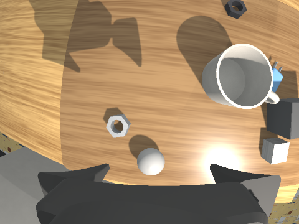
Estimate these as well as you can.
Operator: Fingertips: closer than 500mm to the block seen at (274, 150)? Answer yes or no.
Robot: yes
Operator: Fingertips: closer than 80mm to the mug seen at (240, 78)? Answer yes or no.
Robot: no
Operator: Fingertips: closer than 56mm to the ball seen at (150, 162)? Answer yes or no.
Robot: no
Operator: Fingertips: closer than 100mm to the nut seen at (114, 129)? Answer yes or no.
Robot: no
